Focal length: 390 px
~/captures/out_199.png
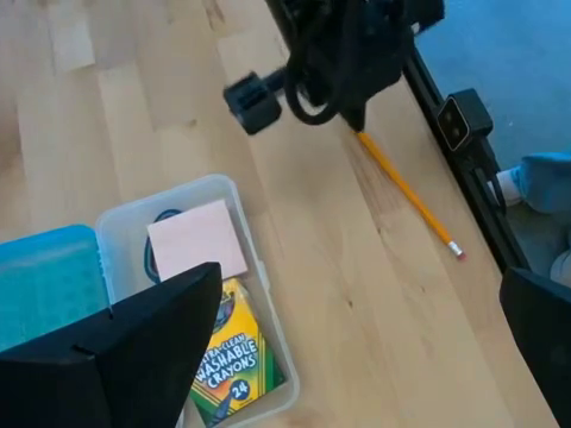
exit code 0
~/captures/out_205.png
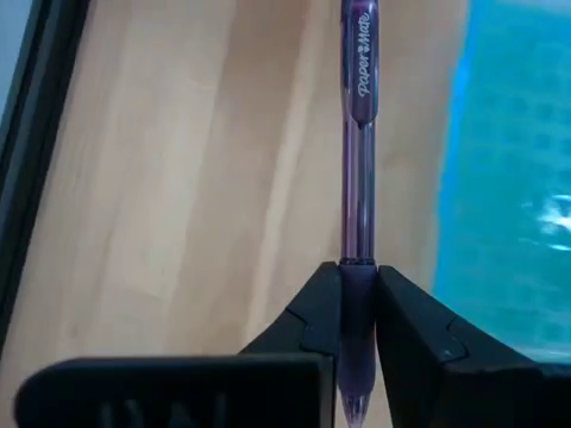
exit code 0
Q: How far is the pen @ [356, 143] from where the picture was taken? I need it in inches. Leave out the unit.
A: 3.9
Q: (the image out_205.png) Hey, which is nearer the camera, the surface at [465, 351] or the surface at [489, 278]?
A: surface at [465, 351]
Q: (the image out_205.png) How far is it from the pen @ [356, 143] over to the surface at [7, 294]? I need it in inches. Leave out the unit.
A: 9.2
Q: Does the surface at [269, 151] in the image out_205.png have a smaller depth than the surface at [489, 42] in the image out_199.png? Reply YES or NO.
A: YES
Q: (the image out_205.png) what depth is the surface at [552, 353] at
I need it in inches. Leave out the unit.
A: 7.4
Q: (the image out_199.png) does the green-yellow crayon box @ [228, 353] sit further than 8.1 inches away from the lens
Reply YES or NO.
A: YES
